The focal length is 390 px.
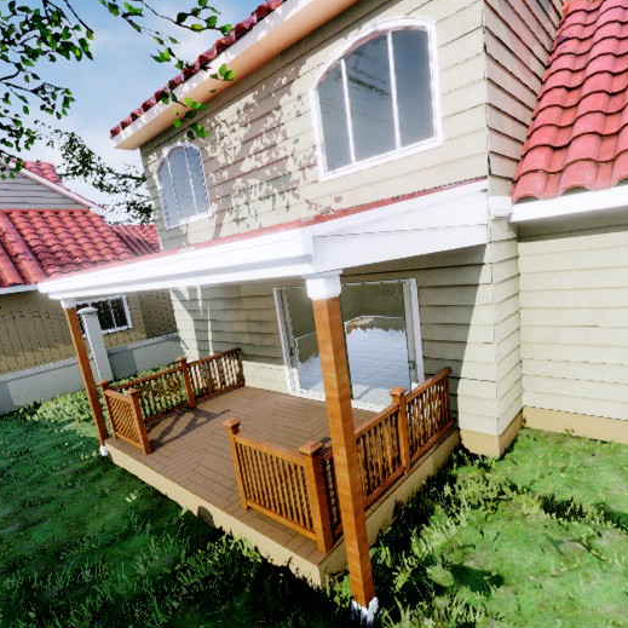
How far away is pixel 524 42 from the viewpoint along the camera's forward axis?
5386mm

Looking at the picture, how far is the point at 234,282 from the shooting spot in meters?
8.18

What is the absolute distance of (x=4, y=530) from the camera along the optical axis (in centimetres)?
498

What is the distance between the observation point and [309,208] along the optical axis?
6.43 meters

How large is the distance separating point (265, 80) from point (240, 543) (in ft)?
22.0

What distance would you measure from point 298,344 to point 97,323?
609 centimetres

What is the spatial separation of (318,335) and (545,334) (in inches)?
165

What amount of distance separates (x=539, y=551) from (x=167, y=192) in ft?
31.1

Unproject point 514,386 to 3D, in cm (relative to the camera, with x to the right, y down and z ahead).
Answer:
(287, 105, 542)

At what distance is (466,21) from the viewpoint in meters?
4.42

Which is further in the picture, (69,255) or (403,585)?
(69,255)

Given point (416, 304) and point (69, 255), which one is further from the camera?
point (69, 255)

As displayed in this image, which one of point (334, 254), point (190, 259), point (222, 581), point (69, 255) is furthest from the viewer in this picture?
point (69, 255)

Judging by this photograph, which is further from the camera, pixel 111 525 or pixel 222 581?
pixel 111 525

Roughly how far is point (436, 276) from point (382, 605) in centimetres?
376

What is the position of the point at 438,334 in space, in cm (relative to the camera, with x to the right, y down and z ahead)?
(172, 30, 529)

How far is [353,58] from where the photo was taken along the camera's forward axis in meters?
5.47

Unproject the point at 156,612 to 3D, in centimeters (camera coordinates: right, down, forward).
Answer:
(-143, 271, 336)

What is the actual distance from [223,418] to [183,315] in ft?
12.8

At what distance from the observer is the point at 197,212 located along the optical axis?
340 inches

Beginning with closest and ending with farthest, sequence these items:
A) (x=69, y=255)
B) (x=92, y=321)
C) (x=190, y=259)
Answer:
(x=190, y=259) < (x=92, y=321) < (x=69, y=255)

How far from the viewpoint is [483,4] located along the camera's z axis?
430cm

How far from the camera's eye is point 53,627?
3.32 metres
